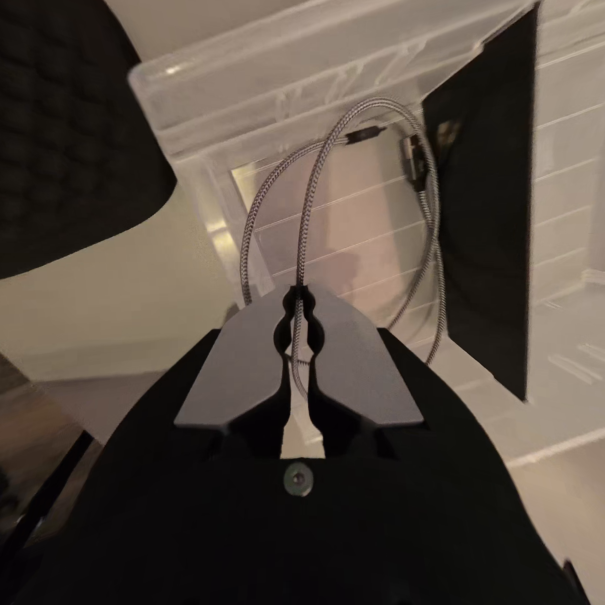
(1) Estimate how far from the lens point (314, 340) is.
Solution: 100 mm
(2) Looking at this photo, is point (153, 27) farther from the camera than point (595, 318)? True or false?
Solution: False
(3) What's the straight distance from point (366, 328) over to point (595, 318)?
Solution: 234 mm
